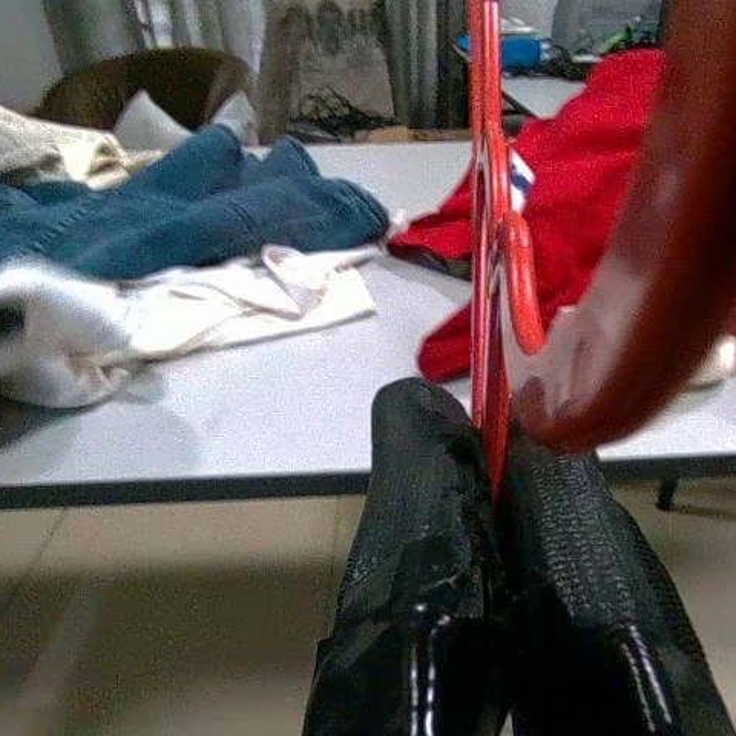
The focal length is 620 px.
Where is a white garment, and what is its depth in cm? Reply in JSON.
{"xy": [92, 330], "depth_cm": 29.9}
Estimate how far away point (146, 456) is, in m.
0.29
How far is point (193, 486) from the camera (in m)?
0.28
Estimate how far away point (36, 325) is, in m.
0.28
